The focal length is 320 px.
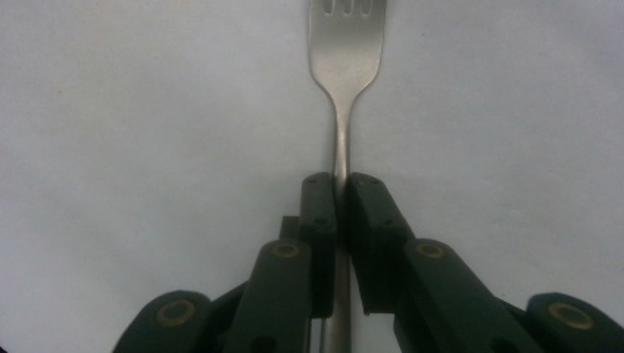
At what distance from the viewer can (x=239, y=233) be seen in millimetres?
113

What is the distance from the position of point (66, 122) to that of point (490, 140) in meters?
0.144

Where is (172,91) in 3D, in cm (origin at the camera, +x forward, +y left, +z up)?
(10.7, 4.6, 2.9)

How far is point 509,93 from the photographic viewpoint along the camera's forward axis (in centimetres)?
10.3

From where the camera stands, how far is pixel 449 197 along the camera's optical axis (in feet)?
0.355

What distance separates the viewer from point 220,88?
107 millimetres

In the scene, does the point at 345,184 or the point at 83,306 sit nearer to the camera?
the point at 345,184

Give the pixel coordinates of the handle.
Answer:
(339, 191)

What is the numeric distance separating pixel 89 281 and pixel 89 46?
8.3 cm

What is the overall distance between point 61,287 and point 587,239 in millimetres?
188

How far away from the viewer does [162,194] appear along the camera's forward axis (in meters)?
0.112

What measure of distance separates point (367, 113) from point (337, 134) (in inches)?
0.47

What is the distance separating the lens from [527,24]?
0.330 feet

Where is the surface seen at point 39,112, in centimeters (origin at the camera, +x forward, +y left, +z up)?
(11.0, 9.4, 2.3)

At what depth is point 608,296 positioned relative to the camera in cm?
11.1

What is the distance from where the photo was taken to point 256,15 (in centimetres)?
10.3
